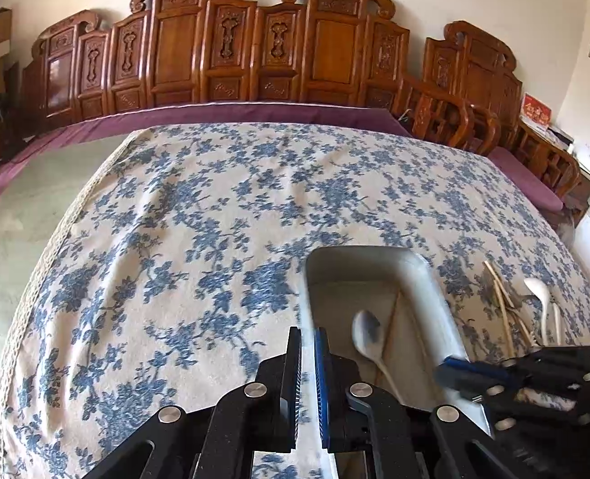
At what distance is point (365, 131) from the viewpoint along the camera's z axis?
2.051ft

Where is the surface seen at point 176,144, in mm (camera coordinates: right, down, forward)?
(-229, -187, 484)

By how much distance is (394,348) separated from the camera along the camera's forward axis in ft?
0.770

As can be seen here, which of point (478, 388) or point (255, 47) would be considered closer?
point (478, 388)

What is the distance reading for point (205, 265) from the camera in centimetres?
29.0

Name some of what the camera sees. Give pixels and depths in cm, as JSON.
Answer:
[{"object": "white spoon", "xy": [540, 296], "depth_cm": 26.9}, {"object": "tray floor", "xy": [413, 351], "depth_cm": 23.3}]

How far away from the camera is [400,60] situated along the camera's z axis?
105.6 centimetres

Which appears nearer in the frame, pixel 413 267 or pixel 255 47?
pixel 413 267

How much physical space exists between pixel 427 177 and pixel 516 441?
0.508 meters

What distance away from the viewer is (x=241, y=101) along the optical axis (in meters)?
1.130

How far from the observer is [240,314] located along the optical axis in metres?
0.251

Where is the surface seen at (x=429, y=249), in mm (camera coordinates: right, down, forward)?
(179, 11, 342)

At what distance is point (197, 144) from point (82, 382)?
0.445 meters

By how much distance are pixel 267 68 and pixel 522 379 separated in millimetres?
1291

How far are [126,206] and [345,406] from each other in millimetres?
399

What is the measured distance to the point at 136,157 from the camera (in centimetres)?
44.3

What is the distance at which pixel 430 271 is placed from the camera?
0.241 m

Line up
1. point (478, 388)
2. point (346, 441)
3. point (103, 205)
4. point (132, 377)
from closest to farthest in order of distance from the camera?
point (346, 441), point (478, 388), point (132, 377), point (103, 205)
